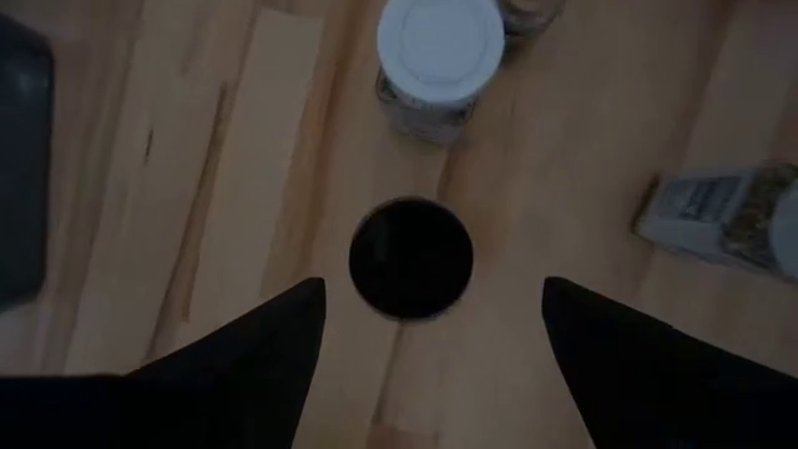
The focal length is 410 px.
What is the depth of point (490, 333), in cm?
26.2
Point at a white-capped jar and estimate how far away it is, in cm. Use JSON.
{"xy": [439, 56], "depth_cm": 14.4}
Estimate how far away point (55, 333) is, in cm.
26.8
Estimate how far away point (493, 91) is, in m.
0.249
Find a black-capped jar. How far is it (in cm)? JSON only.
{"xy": [410, 258], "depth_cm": 13.7}
